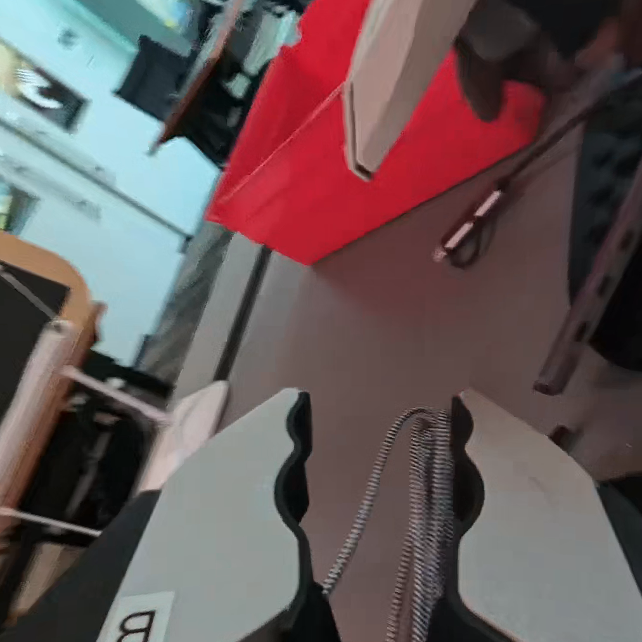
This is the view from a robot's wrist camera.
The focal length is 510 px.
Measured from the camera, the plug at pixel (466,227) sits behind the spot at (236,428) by 213 millimeters.
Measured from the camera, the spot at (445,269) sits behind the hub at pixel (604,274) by 154 millimeters.
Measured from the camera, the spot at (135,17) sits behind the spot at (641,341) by 5382 millimeters.
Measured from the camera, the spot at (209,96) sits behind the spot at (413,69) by 2671 millimeters.
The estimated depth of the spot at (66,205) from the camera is 5029 millimeters.
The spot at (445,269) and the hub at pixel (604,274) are 156 millimeters apart.
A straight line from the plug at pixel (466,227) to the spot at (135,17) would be 6034 millimeters long.
